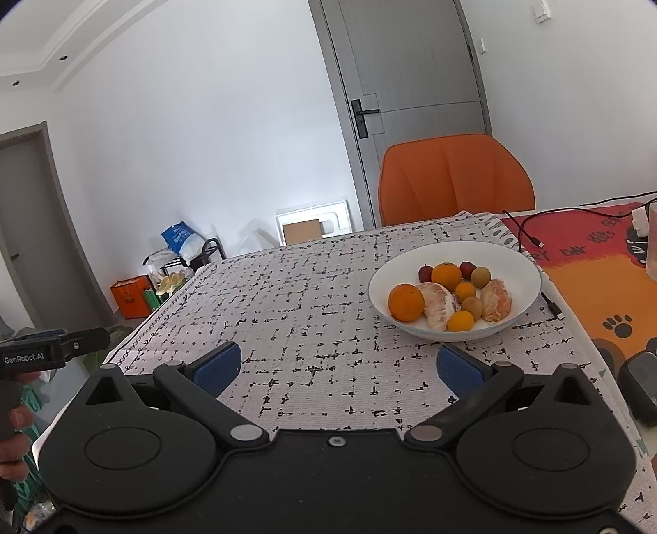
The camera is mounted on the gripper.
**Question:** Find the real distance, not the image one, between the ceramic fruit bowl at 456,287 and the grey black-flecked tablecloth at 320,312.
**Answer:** 17.8 cm.

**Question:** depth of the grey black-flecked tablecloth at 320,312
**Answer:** 40.7 cm.

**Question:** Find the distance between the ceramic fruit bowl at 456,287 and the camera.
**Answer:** 35.6 cm.

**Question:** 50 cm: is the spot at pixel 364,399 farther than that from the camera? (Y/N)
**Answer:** N.

